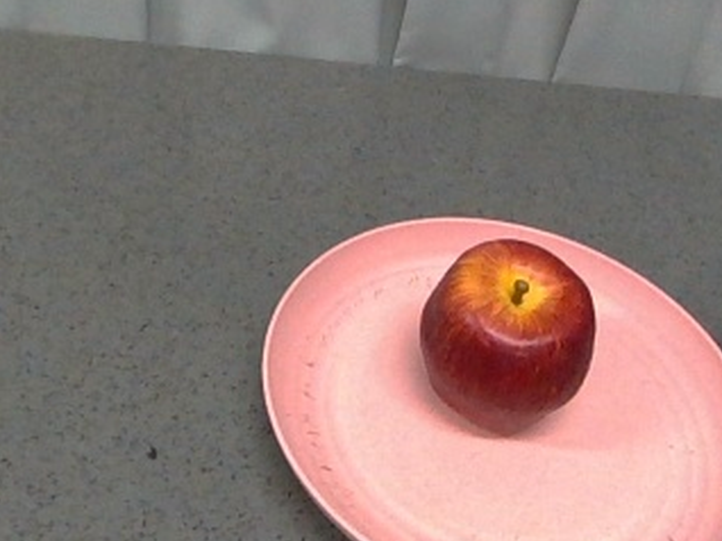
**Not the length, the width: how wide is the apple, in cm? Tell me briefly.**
8.3cm or so.

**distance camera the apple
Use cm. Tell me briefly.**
Its depth is about 39.8cm.

